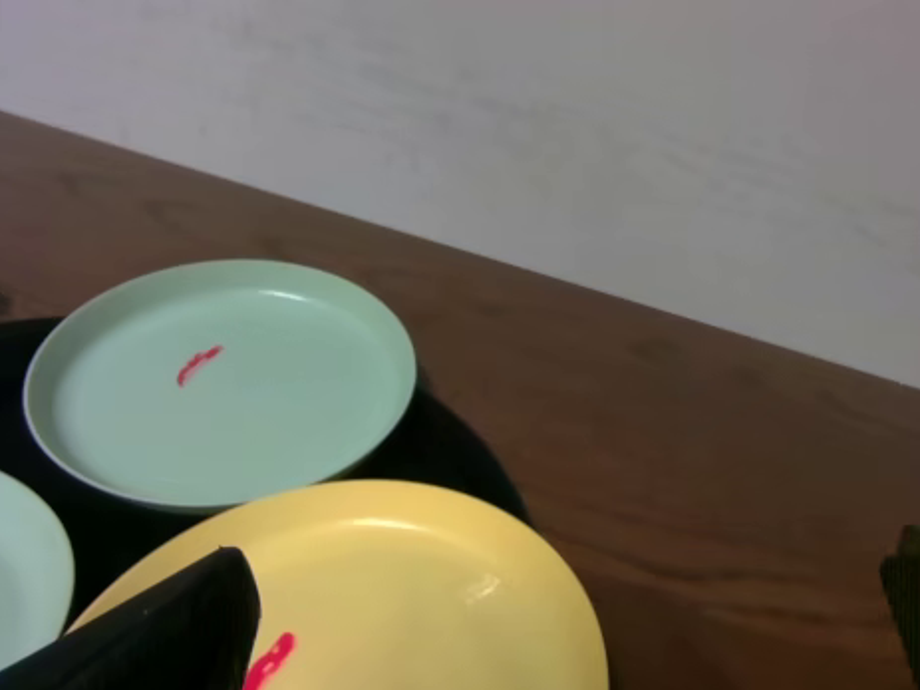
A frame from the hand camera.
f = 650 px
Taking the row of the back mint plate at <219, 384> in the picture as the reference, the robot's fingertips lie below it.
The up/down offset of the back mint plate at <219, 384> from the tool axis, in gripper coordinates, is 9 cm down.
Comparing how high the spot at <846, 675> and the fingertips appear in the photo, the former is lower.
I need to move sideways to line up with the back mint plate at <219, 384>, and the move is 18 cm left.
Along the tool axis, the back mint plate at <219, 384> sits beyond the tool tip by 23 cm.
